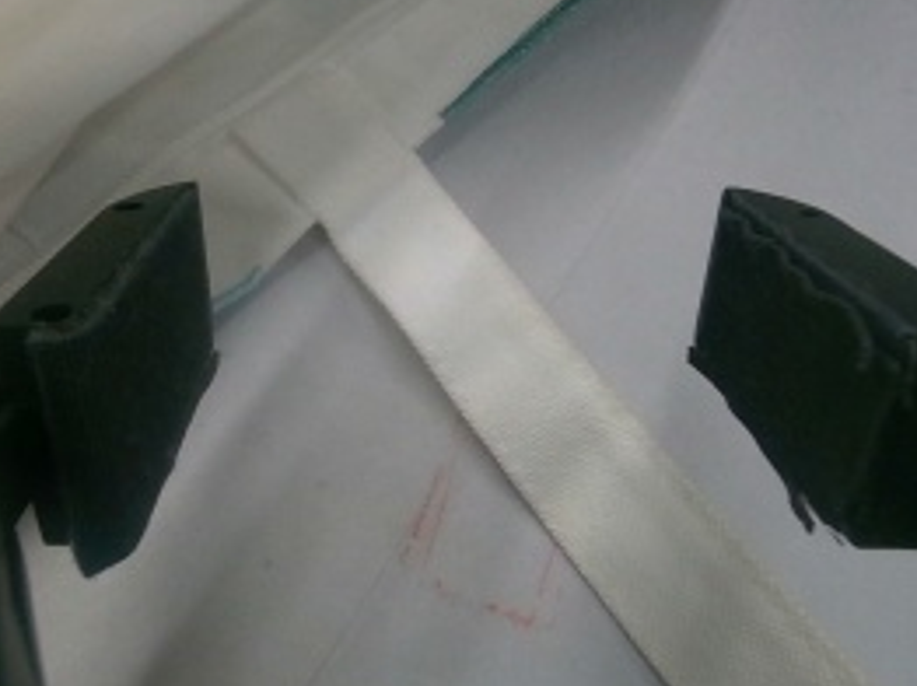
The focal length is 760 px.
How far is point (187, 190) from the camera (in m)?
0.102
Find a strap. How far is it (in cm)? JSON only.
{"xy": [754, 670], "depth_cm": 12.1}
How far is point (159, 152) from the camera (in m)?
0.149
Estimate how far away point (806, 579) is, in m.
0.131
